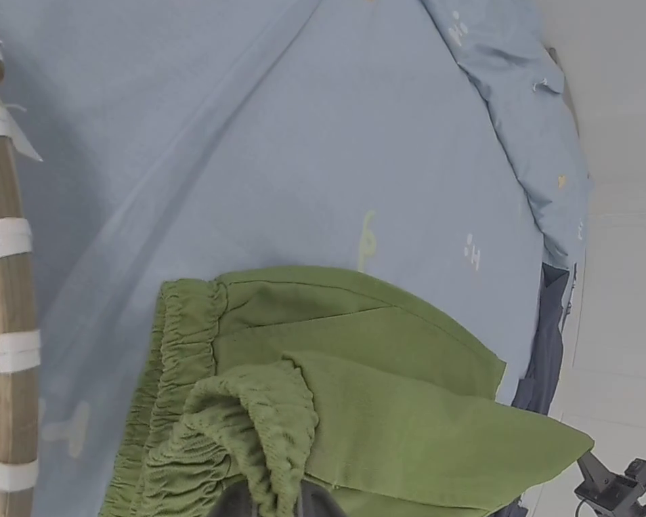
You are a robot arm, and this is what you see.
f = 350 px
[request] The spot at pixel [511, 24] — depth in meters? Return JSON.
[reply] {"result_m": 0.456}
[request] What's the range from the camera to the spot at pixel [126, 340] in meters? Return JSON.
[reply] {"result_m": 0.139}
[request] Estimate the distance from the camera to the spot at pixel [149, 263]. Report lengths in meters. Return JSON.
[reply] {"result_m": 0.150}
[request] What's the z-distance of the spot at pixel [59, 323] from the camera in meters? Return JSON.
[reply] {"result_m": 0.116}
[request] Is the spot at pixel [78, 306] more in the foreground than the spot at pixel [420, 227]? Return JSON.
[reply] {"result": true}
[request] Compute the depth of the spot at pixel [347, 44] in camera coordinates. Report lengths in meters. Return JSON.
[reply] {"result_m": 0.263}
